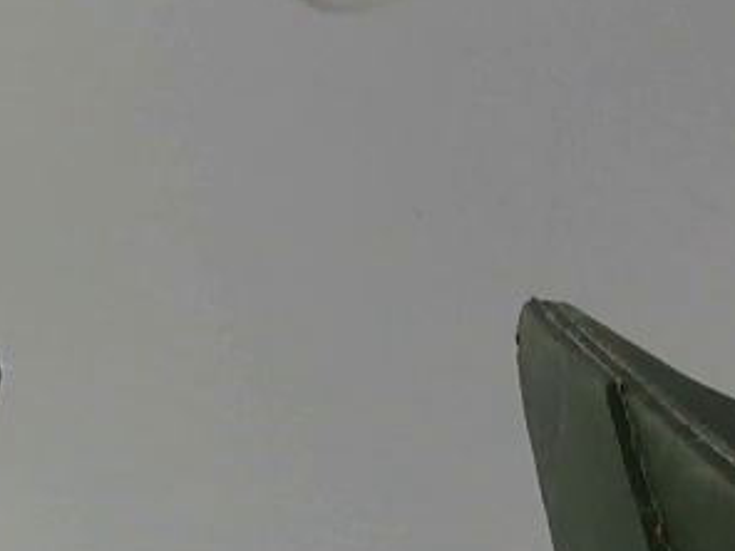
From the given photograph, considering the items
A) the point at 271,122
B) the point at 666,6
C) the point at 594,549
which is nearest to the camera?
the point at 594,549

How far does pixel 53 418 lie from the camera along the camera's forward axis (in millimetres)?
764

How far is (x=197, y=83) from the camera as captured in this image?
69.3 cm

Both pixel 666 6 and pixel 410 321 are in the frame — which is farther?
pixel 410 321

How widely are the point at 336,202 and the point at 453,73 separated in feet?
0.400

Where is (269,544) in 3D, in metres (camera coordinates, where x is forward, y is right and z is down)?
(0.750, -0.075, 0.203)

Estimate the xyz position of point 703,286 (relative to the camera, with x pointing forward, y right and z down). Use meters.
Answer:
(0.660, 0.221, 0.006)

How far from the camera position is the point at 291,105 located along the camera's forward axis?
27.00 inches

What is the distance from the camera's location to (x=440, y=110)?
2.200 feet

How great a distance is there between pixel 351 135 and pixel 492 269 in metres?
0.136

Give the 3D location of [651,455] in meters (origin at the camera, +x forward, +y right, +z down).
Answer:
(0.099, 0.028, 0.017)

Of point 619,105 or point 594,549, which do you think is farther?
point 619,105

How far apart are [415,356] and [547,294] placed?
0.336ft

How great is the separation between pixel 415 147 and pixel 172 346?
0.238m

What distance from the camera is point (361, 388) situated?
28.21 inches

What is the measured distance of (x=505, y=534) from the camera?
0.713 m

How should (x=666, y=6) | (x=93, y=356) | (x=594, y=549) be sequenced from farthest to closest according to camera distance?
(x=93, y=356) → (x=666, y=6) → (x=594, y=549)

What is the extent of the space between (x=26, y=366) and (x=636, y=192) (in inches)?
18.79

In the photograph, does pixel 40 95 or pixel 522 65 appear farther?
pixel 40 95

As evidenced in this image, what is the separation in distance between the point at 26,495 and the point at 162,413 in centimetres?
14.2

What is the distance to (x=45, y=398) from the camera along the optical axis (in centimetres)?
76.2

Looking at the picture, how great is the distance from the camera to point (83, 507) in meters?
0.774

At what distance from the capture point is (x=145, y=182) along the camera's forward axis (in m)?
0.715
